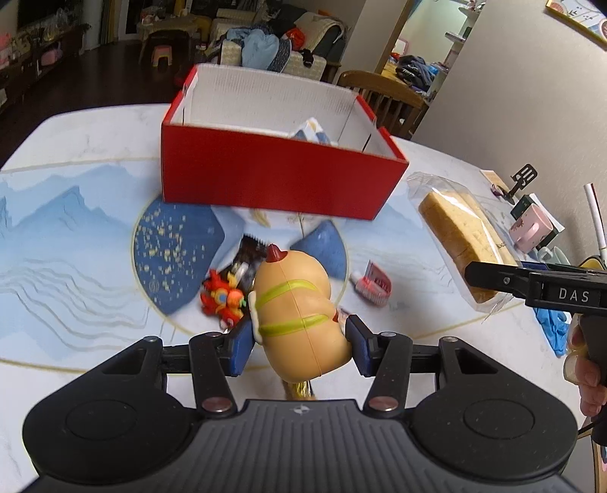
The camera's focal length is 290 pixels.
Would the yellow toy lead if the yellow toy and the blue-white packet at (313, 131) got reeled in toward the camera together? Answer: yes
If the yellow toy and the blue-white packet at (313, 131) swapped places, would the yellow toy end up closer to the camera than it is now? Answer: no
